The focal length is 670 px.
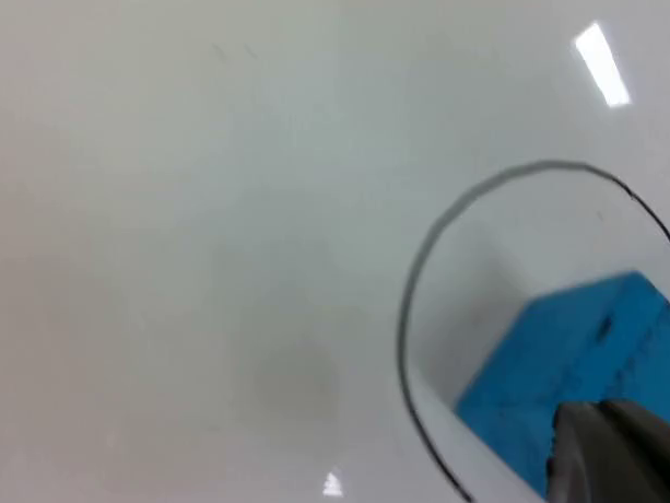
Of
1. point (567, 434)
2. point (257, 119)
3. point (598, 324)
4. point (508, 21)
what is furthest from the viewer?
point (508, 21)

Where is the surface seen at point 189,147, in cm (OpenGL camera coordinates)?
(-4.8, 3.5, -22.3)

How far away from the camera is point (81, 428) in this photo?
0.641ft

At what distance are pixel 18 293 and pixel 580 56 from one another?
23.5 cm

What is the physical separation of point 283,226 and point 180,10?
82mm

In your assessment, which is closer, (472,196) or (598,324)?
(598,324)

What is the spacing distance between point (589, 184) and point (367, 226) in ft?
0.33

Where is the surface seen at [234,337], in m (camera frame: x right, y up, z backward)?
(-0.032, -0.028, -0.214)

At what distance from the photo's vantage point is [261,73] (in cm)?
23.7

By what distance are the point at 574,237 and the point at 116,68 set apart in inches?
7.04

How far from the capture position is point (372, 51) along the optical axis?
0.25 m

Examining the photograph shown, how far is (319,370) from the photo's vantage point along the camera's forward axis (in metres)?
0.22

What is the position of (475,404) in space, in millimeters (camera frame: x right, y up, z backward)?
(46, -50, -218)

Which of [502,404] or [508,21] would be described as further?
[508,21]

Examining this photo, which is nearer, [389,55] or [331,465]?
[331,465]

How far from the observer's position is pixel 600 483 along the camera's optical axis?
89 mm

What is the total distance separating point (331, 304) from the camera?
0.23m

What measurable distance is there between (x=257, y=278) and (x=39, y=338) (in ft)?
0.22

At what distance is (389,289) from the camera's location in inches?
9.25

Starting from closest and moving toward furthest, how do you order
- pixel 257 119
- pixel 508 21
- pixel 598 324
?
1. pixel 598 324
2. pixel 257 119
3. pixel 508 21

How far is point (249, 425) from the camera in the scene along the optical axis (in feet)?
0.69

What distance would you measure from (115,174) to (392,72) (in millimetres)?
109

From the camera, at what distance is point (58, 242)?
0.20 m
